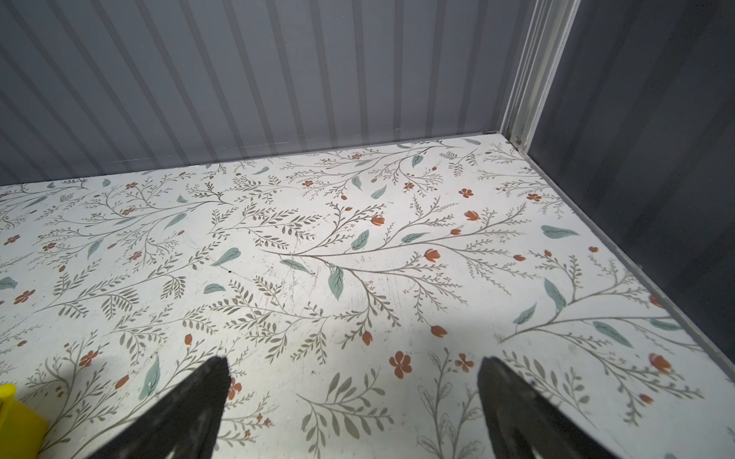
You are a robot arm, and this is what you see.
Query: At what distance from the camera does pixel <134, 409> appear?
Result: Somewhere near 7.4 in.
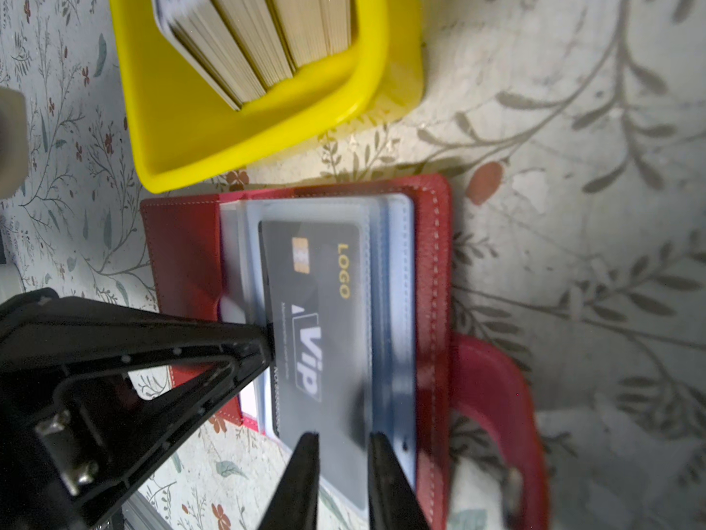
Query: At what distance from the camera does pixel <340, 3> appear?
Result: Somewhere near 3.0 in.
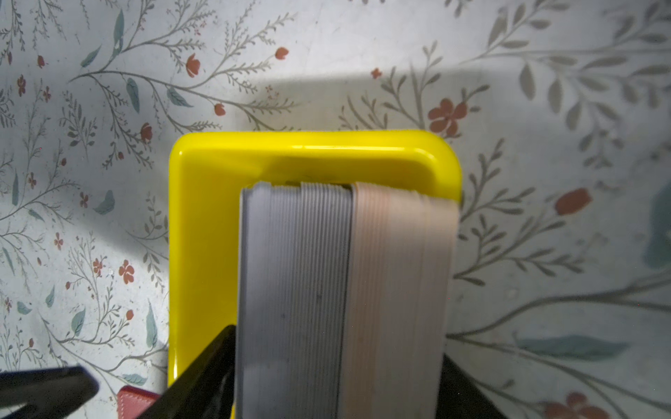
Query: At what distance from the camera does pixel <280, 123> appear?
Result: Somewhere near 4.5 in.
